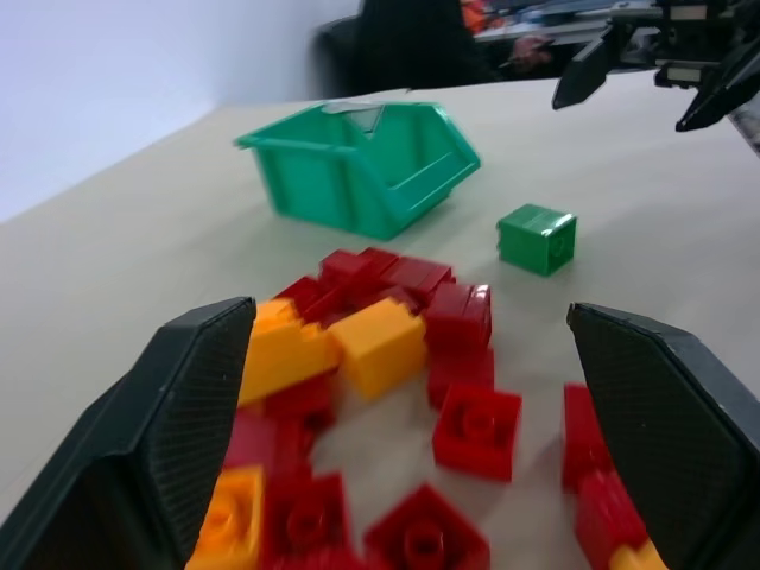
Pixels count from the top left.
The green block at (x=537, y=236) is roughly 46 mm across.
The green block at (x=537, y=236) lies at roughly 267 mm from the camera.
